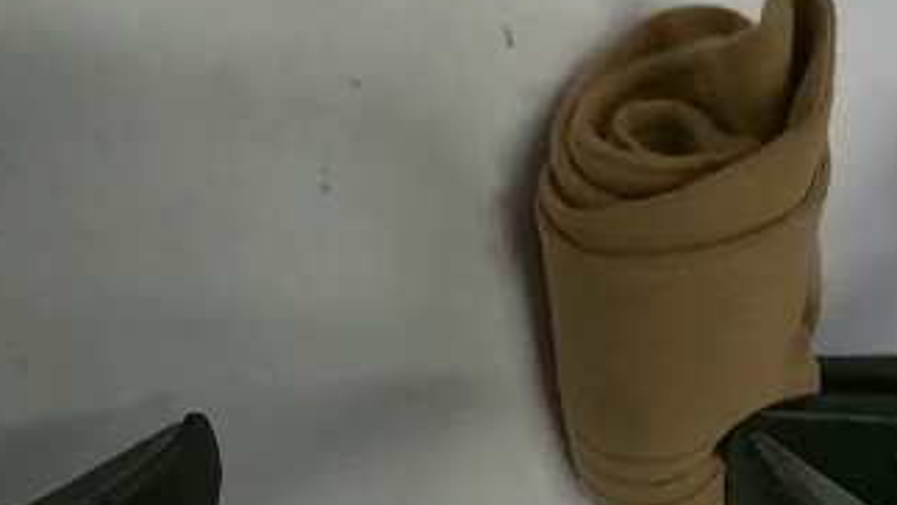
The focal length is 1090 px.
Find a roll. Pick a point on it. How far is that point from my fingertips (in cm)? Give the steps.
Where the fingertips would meet: at (469, 455), depth: about 14.9 cm
Roll: at (687, 173), depth: about 18.0 cm
Ahead = object depth - fingertip depth = 18.0 - 14.9 = 3.1 cm
Right of the fingertips: about 3.5 cm
Down from the fingertips: about -4.3 cm
Total distance = sqrt(ahead^2 + right^2 + down^2) = sqrt(3.1^2 + 3.5^2 + (-4.3)^2) = 6.4 cm
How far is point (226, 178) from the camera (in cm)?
16.1
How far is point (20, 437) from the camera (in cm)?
14.7
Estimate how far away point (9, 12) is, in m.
0.13
